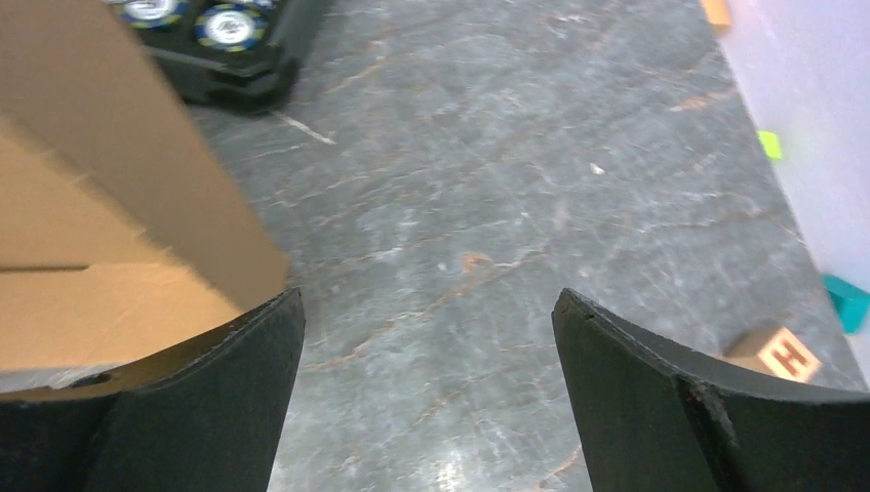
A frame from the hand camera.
> To tow the cardboard near (140, 256) further from the centre of the photo, which side of it should the rope be tied to, left or right?
left
> For the part of the cardboard near (140, 256) to be kept by the crop, which half of the frame should be trimmed off, right or left?
right
